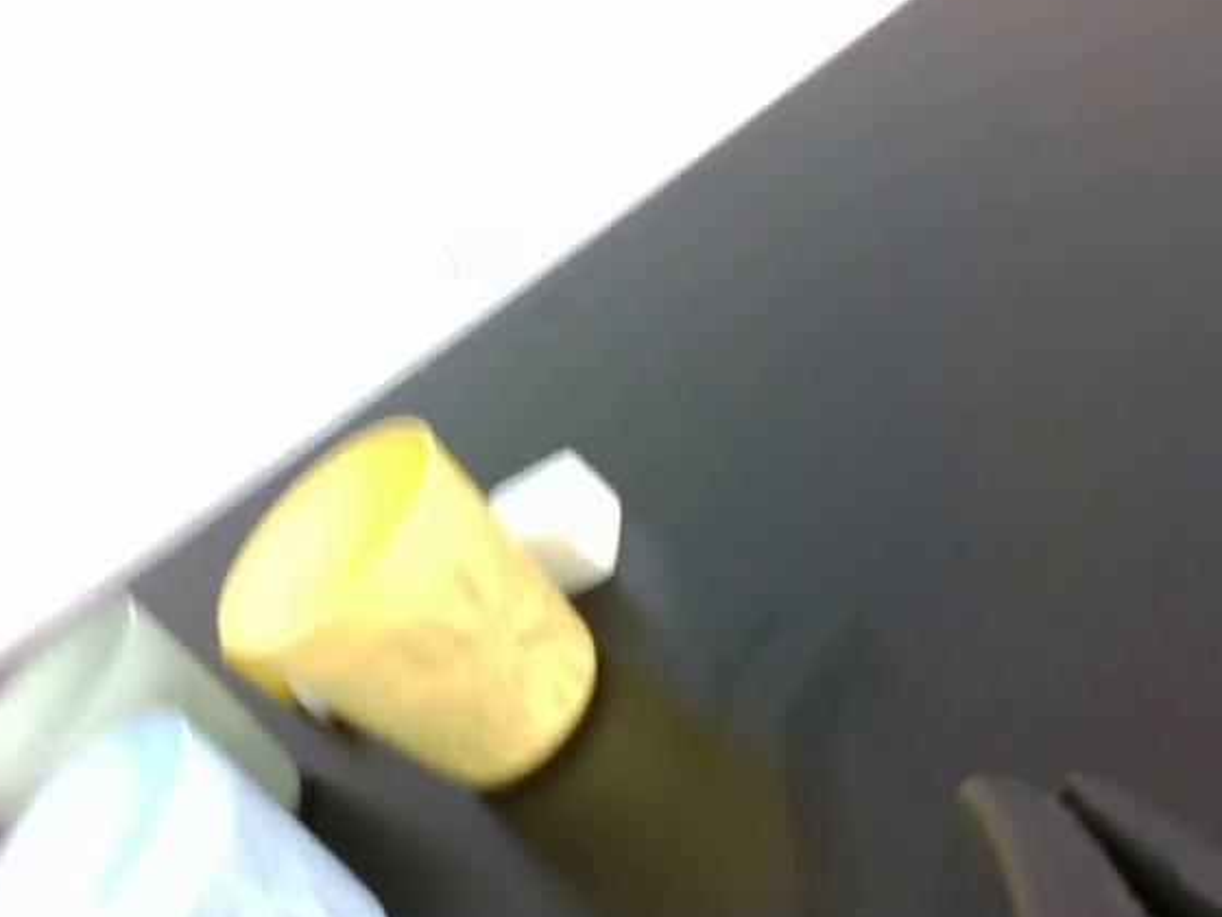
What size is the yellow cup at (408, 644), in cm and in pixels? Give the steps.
True size ~ 10.7 cm
Edge pixels: (286, 491), (515, 778)
Size in the image = sqrt((515 - 286)**2 + (778 - 491)**2) = 367 px
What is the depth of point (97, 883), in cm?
35.4
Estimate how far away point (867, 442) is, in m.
0.350
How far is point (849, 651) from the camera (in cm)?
30.4
